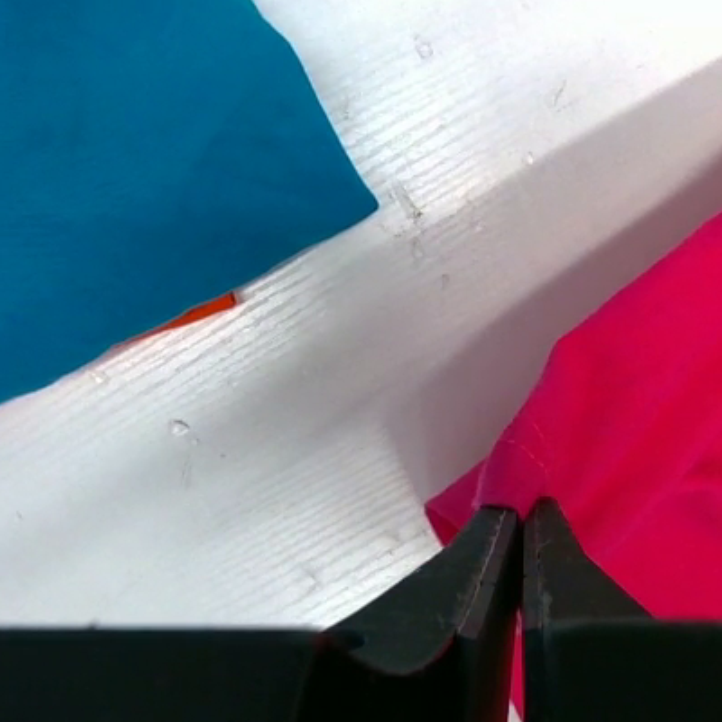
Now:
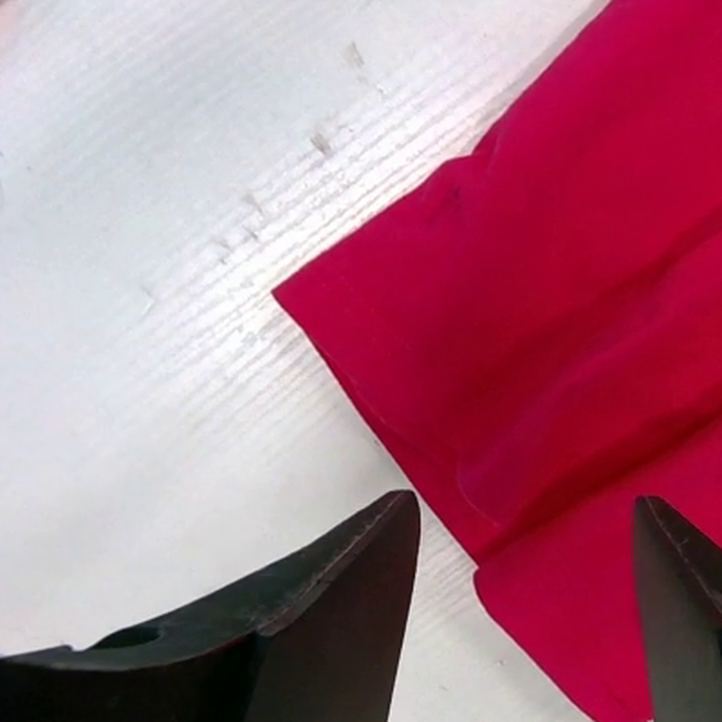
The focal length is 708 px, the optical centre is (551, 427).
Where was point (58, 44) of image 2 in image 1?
[281, 346]
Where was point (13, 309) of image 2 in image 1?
[170, 584]
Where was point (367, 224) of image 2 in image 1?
hidden
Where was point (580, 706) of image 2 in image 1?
out of view
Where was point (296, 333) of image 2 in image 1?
hidden
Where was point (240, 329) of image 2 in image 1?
hidden
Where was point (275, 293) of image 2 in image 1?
hidden
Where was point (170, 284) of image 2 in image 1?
[336, 570]
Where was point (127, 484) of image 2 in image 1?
out of view
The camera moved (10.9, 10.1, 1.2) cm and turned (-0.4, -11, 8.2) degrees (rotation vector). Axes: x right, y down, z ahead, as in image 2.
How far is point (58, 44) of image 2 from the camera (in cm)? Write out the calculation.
Match in image 1: (281, 346)
Lens distortion: too large to triangulate
Depth ≈ 21.5 cm
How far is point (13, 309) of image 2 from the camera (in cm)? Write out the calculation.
Match in image 1: (170, 584)
Lens distortion: too large to triangulate
Depth ≈ 23.0 cm
